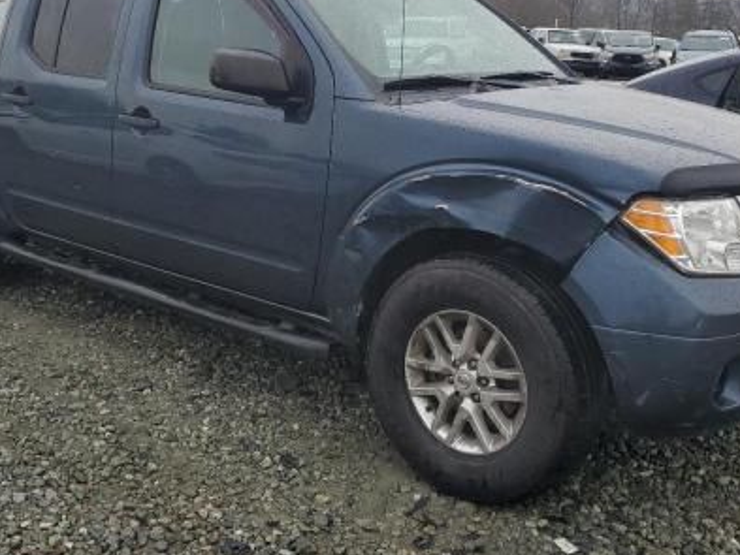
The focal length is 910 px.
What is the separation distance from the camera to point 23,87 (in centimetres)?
430

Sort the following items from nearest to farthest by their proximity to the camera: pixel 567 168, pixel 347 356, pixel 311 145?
pixel 567 168
pixel 311 145
pixel 347 356

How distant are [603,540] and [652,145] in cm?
126

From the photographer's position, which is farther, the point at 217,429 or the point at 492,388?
the point at 217,429

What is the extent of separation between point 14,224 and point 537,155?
292 cm

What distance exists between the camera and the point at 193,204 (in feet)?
12.1

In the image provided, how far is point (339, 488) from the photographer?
10.5ft

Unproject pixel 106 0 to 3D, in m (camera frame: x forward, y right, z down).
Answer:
(4.06, -1.21, -1.27)

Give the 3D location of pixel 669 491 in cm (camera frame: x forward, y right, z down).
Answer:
(324, 104, 74)

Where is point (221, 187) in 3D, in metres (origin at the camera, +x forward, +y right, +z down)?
(3.56, -0.59, -0.36)

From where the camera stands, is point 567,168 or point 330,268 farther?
point 330,268

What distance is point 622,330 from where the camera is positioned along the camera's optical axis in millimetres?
2683

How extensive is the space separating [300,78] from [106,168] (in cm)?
118

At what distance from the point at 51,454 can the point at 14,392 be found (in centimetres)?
60

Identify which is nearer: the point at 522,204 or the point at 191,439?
the point at 522,204

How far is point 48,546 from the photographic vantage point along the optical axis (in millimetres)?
2797

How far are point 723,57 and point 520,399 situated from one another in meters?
4.92

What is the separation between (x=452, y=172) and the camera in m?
2.96

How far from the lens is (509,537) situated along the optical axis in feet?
9.68

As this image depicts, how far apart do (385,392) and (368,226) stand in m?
0.58

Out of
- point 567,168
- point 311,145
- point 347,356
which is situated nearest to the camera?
point 567,168

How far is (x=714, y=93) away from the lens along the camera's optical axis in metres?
6.71

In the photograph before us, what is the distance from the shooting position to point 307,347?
3.41 metres
